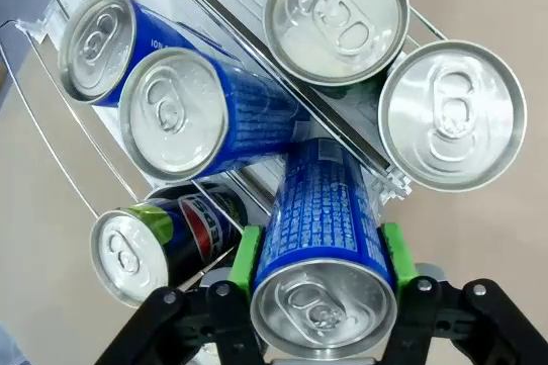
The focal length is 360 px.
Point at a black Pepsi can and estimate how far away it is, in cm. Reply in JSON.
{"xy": [137, 248], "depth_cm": 15.4}
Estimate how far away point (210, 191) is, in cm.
23.4
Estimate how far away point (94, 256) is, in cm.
15.7
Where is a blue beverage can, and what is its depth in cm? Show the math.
Position in the image: (323, 226)
Edges: (261, 248), (383, 248)
Size in pixels = 383 − 261 = 122 px
True size ≈ 4.3 cm
Depth = focal length × true size ÷ size in pixels = 360 × 4.3 ÷ 122 = 12.7 cm
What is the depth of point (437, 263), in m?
0.258
